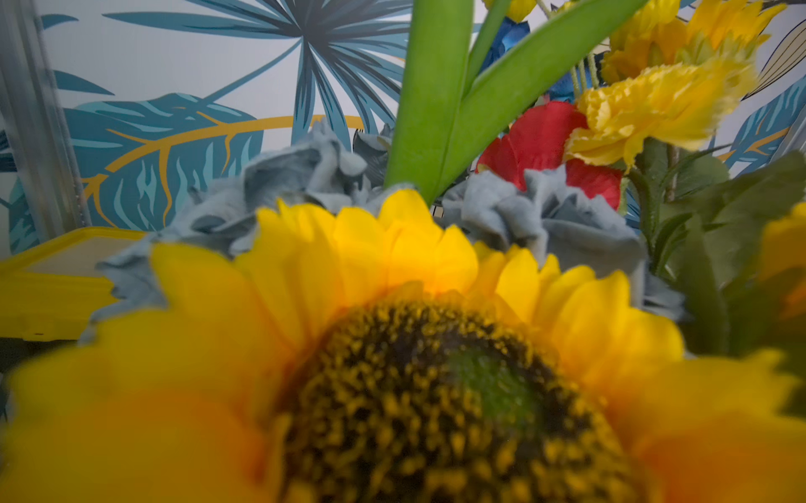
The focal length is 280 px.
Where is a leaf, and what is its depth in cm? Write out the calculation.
Position in the image: (435, 72)
Edges: (401, 94), (459, 103)
Span in the image = √((459 - 401)² + (103 - 94)²) = 59 px
Actual span ≈ 1.7 cm
Depth = focal length · actual span / span in the image = 280 · 1.7 / 59 = 8.1 cm
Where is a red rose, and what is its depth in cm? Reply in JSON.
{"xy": [533, 145], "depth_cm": 15.1}
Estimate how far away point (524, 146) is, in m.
0.15
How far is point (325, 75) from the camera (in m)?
0.39
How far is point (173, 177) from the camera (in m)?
0.41
